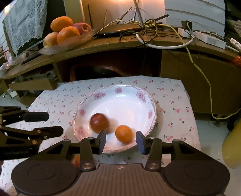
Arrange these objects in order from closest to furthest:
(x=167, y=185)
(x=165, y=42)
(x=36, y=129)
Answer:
1. (x=167, y=185)
2. (x=36, y=129)
3. (x=165, y=42)

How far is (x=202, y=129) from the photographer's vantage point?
467 mm

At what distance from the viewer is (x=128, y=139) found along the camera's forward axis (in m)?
0.19

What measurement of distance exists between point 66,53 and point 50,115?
20.9 centimetres

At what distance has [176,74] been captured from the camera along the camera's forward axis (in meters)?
0.32

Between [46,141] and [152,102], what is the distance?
28.2 cm

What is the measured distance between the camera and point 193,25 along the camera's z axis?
31.3cm

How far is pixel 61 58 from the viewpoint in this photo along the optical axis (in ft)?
1.06

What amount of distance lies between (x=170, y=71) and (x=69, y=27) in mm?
359

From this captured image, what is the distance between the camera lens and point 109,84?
0.35 m

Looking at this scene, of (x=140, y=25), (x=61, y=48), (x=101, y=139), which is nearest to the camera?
(x=101, y=139)

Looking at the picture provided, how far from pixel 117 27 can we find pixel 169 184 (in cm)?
50.6

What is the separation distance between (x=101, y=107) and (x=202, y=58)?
330 mm

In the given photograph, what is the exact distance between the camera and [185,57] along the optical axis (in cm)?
26.6

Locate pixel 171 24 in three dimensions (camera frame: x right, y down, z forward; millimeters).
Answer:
(264, -431, 430)

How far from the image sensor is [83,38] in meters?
0.31

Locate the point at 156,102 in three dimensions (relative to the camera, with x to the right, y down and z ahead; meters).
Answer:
(0.088, -0.010, 0.271)

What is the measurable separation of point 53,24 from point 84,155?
0.46m

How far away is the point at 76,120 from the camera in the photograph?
23.4cm

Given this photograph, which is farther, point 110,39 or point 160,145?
point 110,39

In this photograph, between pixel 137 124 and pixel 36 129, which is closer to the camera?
pixel 36 129

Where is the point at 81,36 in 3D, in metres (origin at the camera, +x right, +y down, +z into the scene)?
(-0.124, -0.220, 0.285)
